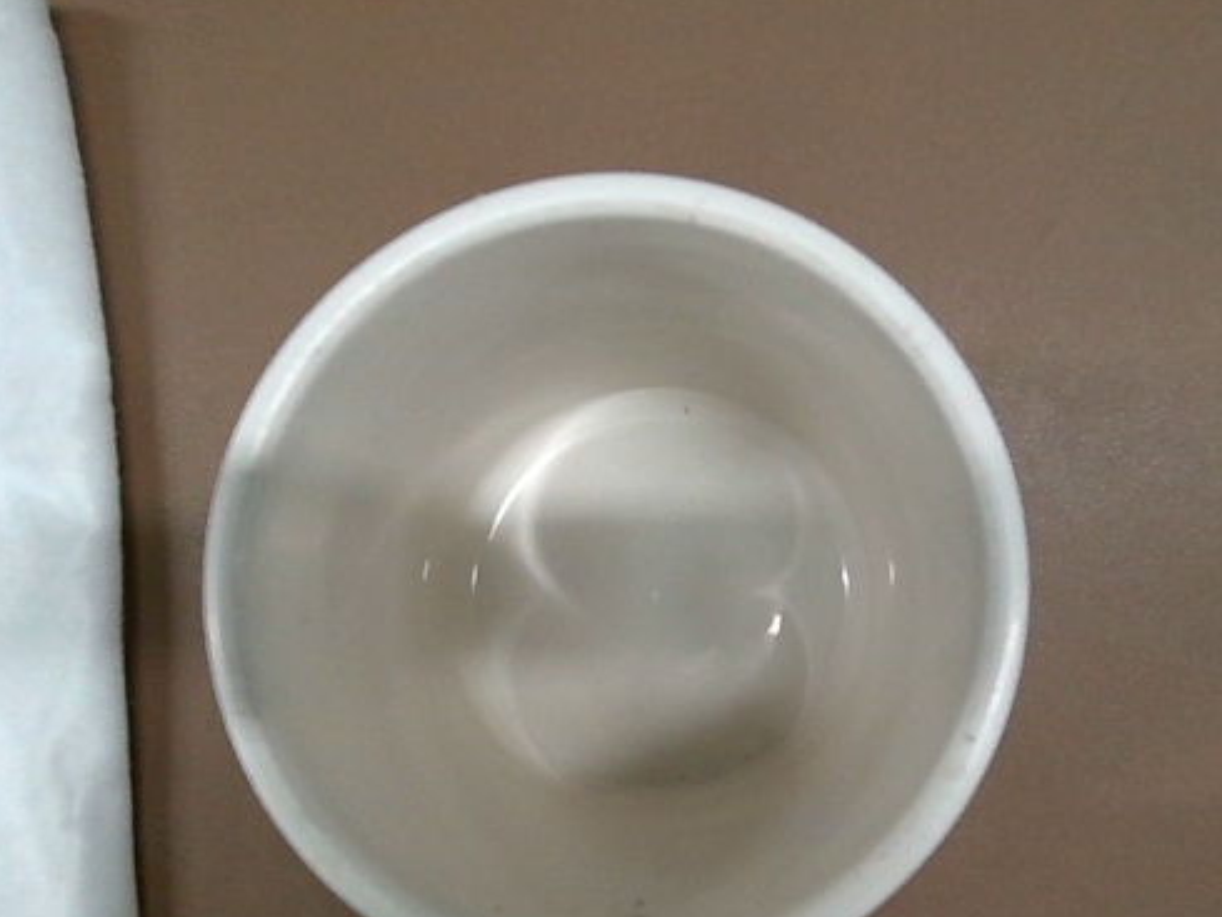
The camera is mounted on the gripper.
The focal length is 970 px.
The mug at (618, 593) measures 8.7 centimeters across.
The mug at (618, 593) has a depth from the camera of 19.3 centimeters.
